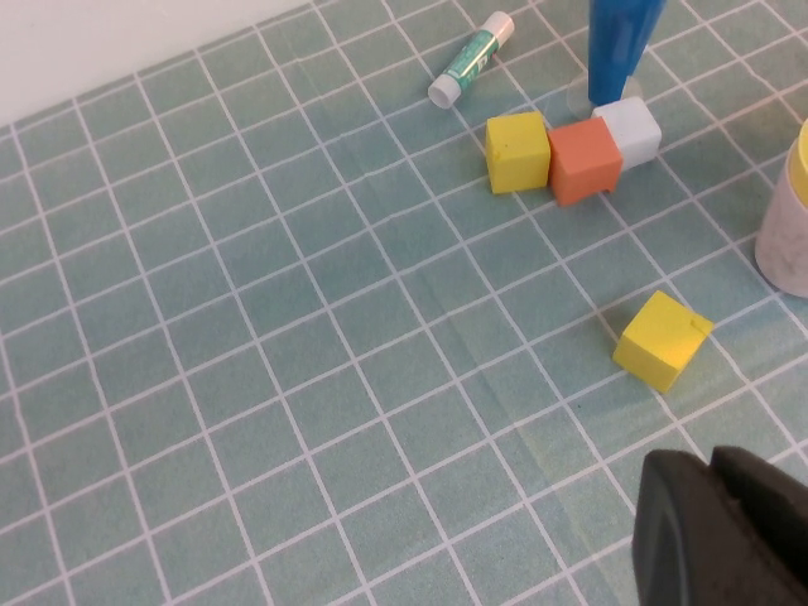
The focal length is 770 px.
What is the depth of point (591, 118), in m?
0.495
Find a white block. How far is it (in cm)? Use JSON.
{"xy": [635, 131], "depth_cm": 48.5}
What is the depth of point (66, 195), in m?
0.537
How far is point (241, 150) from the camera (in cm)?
54.3
